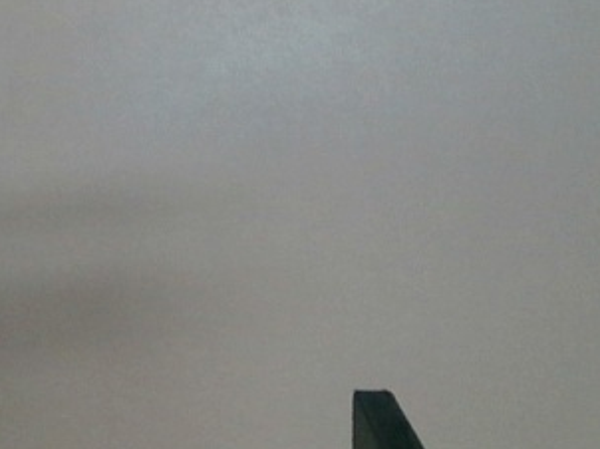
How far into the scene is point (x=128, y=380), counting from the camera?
Its depth is about 61.3 cm.
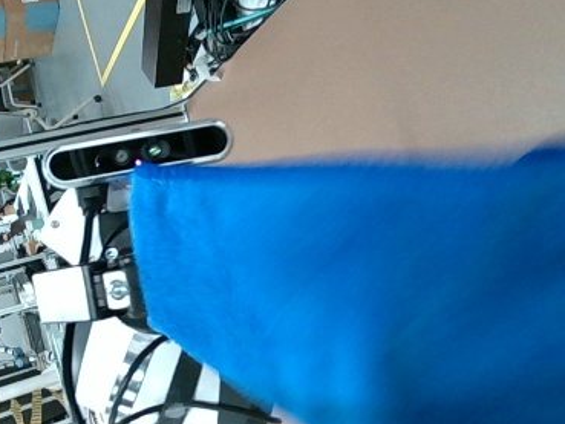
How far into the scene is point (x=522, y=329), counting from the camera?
Its depth is about 15.7 cm.
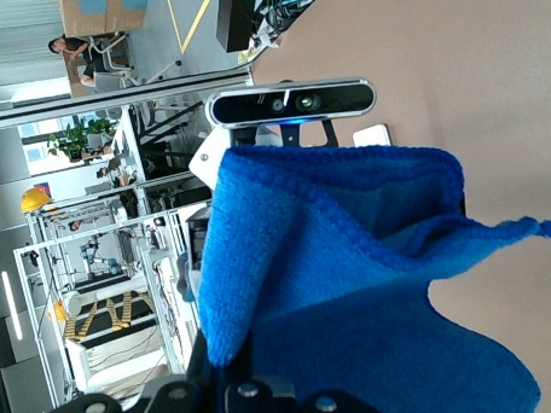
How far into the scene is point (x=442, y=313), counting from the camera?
Its depth is about 95.1 cm.
